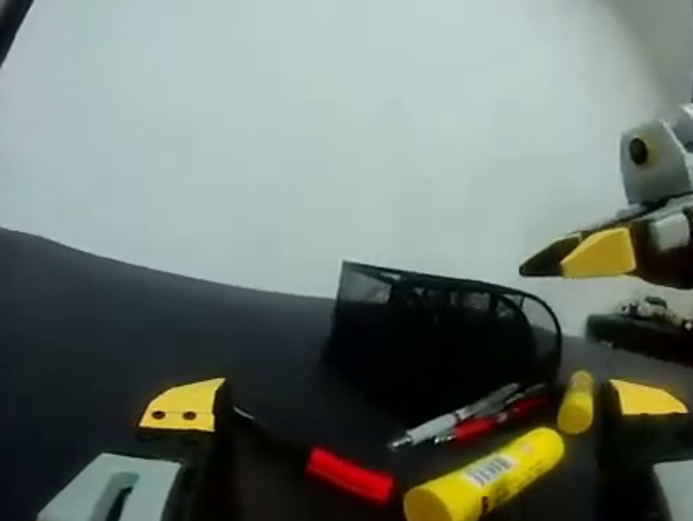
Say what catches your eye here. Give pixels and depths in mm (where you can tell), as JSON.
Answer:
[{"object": "black mesh holder", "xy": [428, 331]}, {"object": "red cap", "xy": [319, 465], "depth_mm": 155}, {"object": "black table", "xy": [32, 314]}, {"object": "big yellow glue stick", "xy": [481, 482], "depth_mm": 125}, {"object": "small yellow glue stick", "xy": [576, 402], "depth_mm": 216}]

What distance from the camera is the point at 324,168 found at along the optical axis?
62.7 cm

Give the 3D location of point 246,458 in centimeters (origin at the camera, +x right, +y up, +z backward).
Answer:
(-5.6, -10.0, -15.4)

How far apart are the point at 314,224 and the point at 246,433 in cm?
48.6

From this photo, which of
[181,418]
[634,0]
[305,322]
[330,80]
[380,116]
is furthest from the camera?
[634,0]

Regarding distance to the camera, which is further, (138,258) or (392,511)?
(138,258)

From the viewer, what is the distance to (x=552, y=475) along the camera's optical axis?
156 millimetres

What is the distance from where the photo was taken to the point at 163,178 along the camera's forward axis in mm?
506

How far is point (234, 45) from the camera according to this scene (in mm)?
509

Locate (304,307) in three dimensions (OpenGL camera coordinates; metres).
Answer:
(-0.067, -0.073, -0.542)

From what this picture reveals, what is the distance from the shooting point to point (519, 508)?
0.129m

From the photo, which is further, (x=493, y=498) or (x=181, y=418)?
(x=493, y=498)

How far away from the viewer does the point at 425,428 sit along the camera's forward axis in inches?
8.03

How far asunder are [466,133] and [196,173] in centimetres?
59.7

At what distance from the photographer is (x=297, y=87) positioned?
57.5 cm

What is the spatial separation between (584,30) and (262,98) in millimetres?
1299

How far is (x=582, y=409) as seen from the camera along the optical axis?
0.207 metres

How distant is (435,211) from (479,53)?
440 mm
